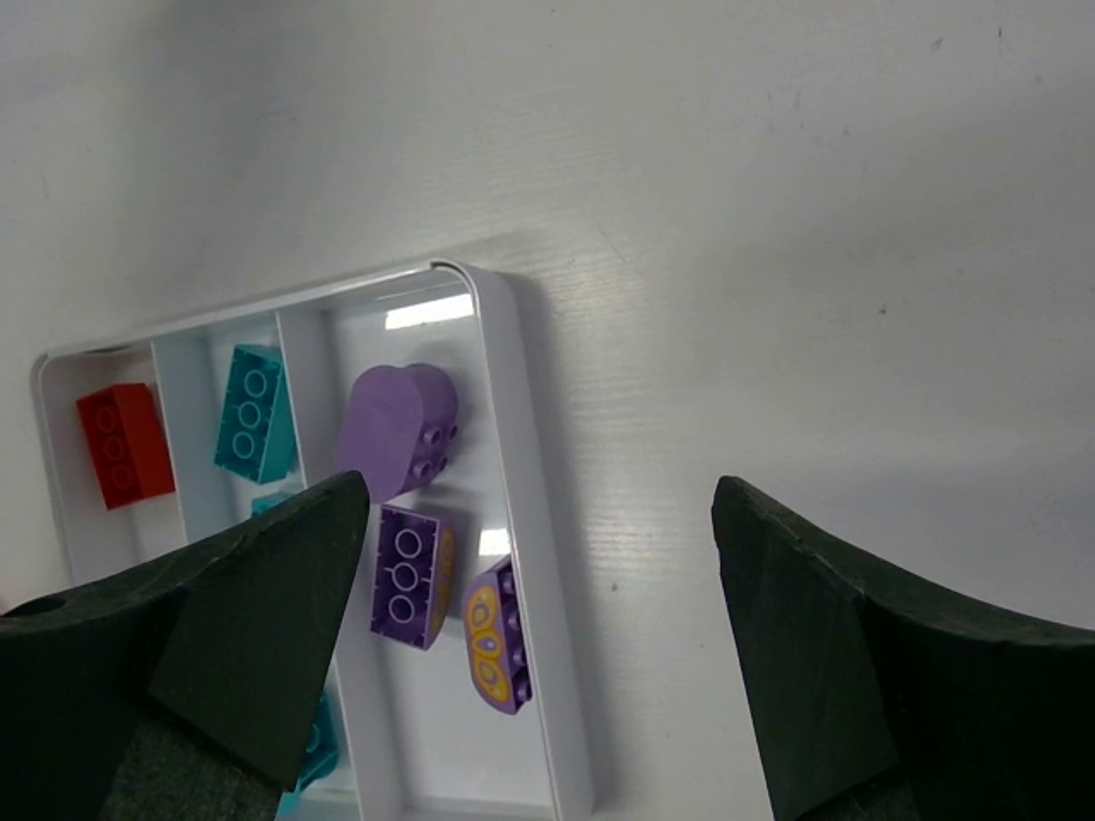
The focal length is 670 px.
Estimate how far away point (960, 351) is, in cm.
25.3
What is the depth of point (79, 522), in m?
0.367
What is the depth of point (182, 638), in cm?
7.7
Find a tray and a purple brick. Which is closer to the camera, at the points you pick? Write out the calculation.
Tray: at (428, 753), depth ≈ 34.1 cm
Purple brick: at (416, 555), depth ≈ 30.8 cm
Compare the depths: 30.8 < 34.1
Closer to the camera: purple brick
